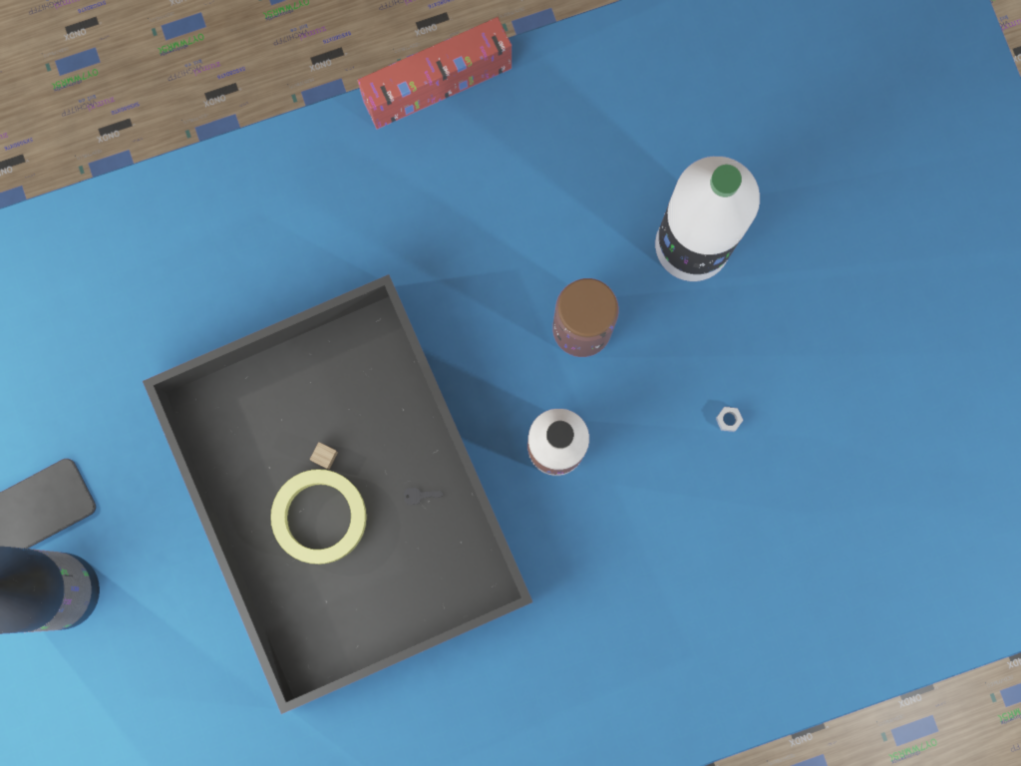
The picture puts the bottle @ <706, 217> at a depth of 1.73 m.
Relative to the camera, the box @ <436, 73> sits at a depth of 1.92 m.
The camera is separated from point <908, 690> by 1.92 m.
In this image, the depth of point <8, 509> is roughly 1.94 m.
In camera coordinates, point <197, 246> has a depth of 1.99 m.
